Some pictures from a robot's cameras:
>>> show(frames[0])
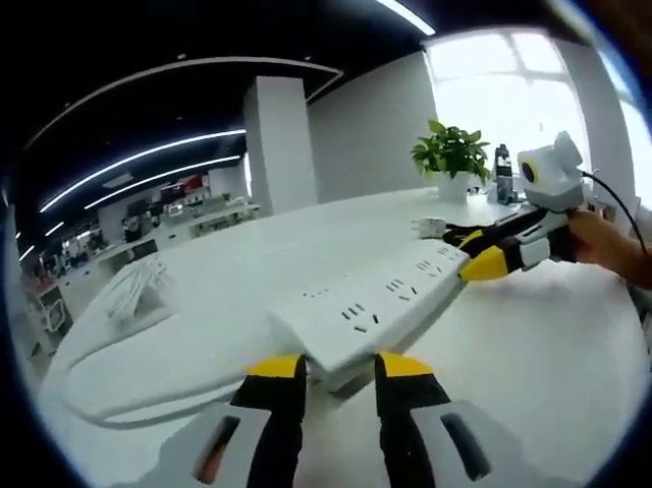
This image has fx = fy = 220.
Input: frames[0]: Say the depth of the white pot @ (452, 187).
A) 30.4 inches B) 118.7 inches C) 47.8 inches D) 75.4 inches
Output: A) 30.4 inches
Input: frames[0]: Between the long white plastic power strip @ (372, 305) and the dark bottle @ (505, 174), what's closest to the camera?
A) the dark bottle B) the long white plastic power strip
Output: B) the long white plastic power strip
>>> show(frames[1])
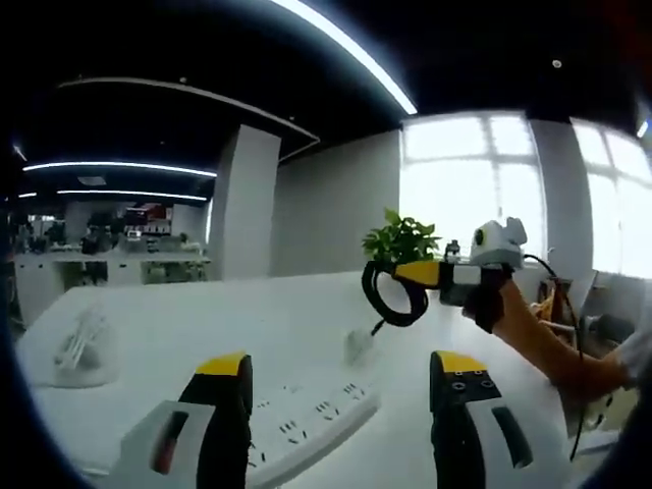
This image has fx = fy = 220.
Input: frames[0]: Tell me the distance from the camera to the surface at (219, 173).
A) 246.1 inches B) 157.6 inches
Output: B) 157.6 inches
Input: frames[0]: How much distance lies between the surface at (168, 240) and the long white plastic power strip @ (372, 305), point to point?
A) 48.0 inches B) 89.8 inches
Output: B) 89.8 inches
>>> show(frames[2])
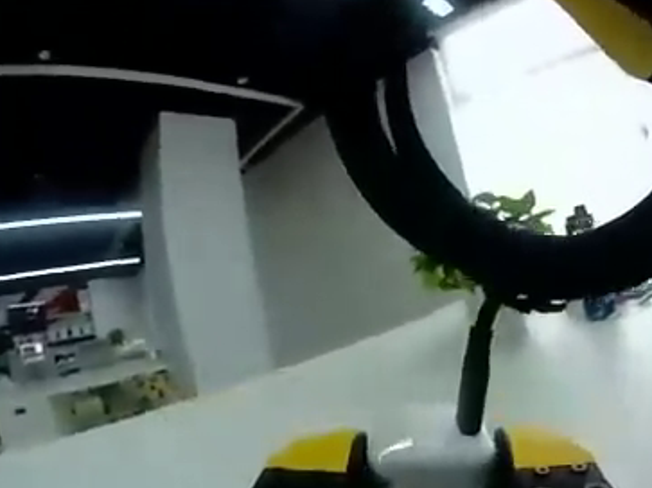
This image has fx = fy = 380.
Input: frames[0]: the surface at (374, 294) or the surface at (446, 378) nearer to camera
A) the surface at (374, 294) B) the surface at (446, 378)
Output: B) the surface at (446, 378)
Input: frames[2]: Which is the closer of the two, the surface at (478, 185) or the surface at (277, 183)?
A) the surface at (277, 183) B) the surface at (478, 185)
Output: B) the surface at (478, 185)
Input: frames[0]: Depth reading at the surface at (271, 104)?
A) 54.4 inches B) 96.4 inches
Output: B) 96.4 inches
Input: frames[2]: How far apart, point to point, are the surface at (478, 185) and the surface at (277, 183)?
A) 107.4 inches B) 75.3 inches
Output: B) 75.3 inches
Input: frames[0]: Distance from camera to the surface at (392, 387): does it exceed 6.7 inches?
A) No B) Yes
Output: A) No
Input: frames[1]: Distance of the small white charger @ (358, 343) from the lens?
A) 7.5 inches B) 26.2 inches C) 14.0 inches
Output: C) 14.0 inches
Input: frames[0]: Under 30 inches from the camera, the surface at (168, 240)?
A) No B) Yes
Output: A) No
